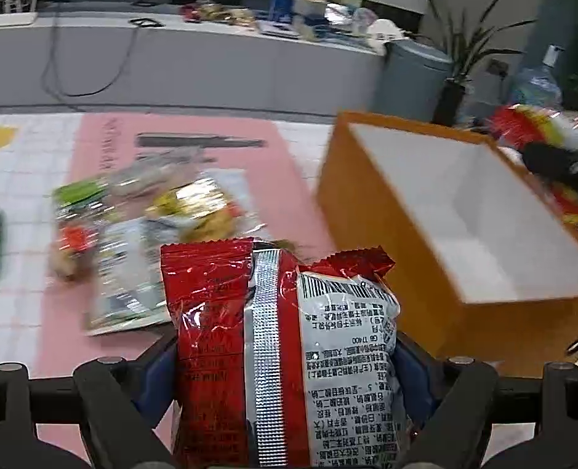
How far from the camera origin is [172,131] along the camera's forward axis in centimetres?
61.2

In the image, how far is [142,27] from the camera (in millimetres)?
1404

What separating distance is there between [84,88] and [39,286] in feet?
4.412

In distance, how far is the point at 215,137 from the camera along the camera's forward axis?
620 mm

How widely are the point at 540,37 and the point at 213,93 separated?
6.055ft

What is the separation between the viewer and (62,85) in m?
1.428

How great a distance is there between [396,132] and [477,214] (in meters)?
0.153

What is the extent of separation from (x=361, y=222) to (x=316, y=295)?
0.299 meters

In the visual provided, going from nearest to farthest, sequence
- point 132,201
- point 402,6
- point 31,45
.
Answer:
point 132,201, point 31,45, point 402,6

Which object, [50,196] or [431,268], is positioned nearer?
[431,268]

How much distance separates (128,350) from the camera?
0.329 m

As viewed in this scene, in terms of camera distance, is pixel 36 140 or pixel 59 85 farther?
pixel 59 85

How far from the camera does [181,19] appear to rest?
1569mm

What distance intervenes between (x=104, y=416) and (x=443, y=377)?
0.075 meters

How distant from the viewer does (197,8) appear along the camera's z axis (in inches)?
63.87

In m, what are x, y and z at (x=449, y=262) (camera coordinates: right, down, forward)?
(0.188, 0.033, 0.518)

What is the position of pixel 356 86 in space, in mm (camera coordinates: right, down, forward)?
(272, -594, 1783)

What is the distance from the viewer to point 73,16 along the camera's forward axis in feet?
4.580

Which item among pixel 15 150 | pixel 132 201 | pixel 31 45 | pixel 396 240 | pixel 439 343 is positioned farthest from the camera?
pixel 31 45

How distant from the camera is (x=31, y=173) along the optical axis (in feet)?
1.556

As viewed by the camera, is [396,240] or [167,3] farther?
[167,3]

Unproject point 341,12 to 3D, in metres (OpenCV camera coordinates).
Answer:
(0.215, -0.907, 1.725)

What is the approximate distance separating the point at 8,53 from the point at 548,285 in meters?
1.648
